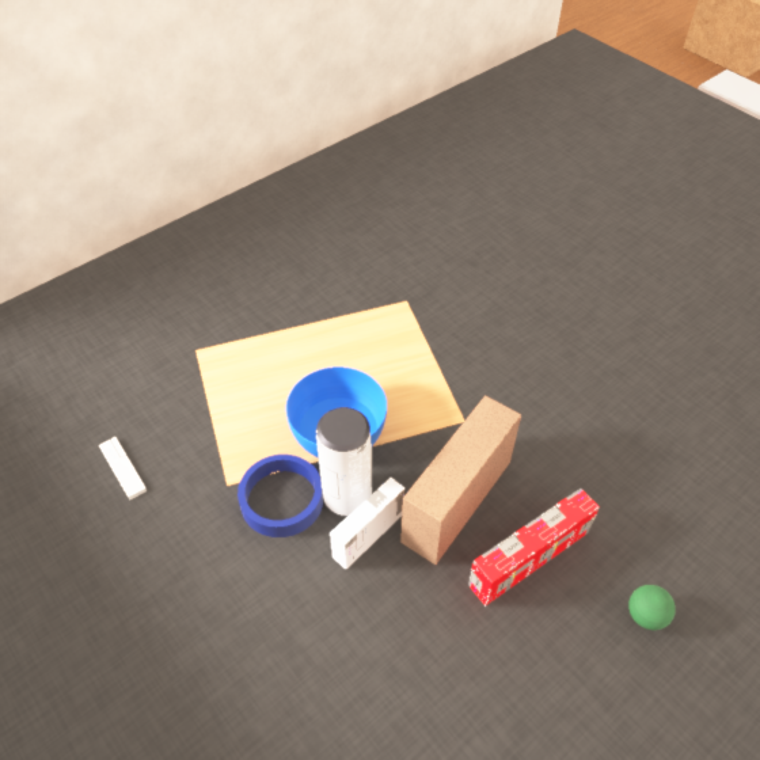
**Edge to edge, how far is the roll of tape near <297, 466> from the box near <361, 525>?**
1.8 inches.

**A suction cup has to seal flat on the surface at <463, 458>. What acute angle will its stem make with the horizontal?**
90 degrees.

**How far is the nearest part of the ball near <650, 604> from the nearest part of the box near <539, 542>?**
3.1 inches.

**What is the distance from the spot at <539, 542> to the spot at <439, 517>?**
4.2 inches.

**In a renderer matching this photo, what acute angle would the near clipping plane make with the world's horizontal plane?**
39 degrees.

